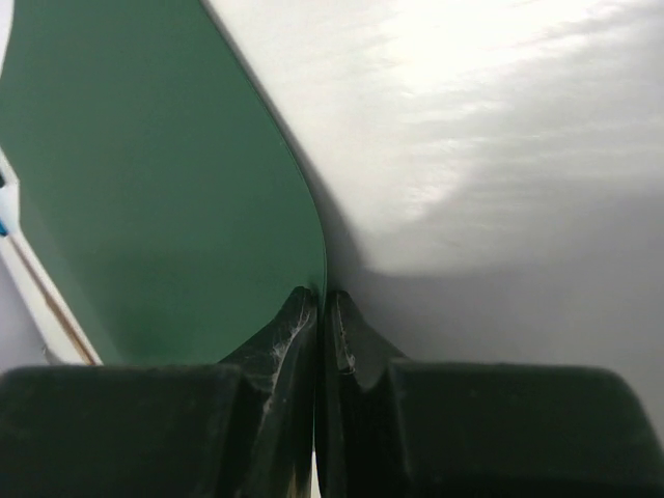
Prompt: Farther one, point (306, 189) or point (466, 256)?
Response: point (306, 189)

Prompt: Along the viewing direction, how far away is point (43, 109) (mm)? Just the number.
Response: 245

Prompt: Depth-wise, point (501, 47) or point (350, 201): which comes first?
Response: point (501, 47)

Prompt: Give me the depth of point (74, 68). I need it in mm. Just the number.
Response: 202

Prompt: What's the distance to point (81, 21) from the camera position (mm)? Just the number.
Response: 180

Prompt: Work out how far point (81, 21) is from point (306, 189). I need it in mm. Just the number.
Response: 141

